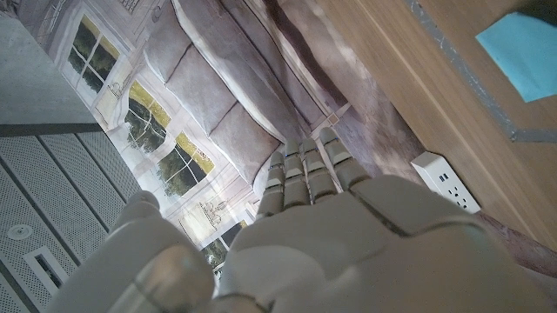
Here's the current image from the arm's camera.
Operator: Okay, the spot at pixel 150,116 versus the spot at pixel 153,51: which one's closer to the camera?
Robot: The spot at pixel 153,51
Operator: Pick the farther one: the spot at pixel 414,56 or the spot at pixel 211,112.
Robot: The spot at pixel 211,112
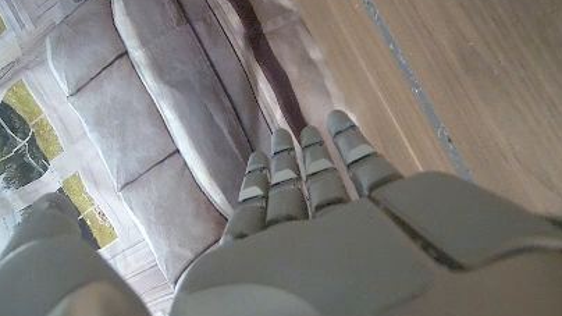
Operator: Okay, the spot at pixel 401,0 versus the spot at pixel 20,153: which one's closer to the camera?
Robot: The spot at pixel 401,0
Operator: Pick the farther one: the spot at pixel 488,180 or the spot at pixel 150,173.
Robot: The spot at pixel 150,173
